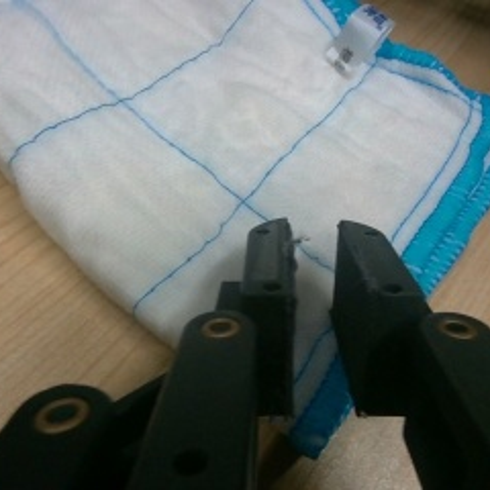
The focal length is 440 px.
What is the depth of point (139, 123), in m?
0.15
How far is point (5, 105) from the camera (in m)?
0.14
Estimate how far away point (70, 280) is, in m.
0.13
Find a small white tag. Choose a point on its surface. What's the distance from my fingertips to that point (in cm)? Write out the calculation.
Where the fingertips would meet: pixel (309, 274), depth ≈ 11.4 cm
Small white tag: pixel (368, 25), depth ≈ 17.5 cm
Forward = object depth − fingertip depth = 17.5 − 11.4 = 6.1 cm
Right of the fingertips ≈ 2.9 cm
Down from the fingertips ≈ -9.5 cm
Distance = √(forward² + right² + down²) = √(6.1² + 2.9² + (-9.5)²) = 11.7 cm
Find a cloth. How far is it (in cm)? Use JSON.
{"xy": [168, 117], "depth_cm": 15.5}
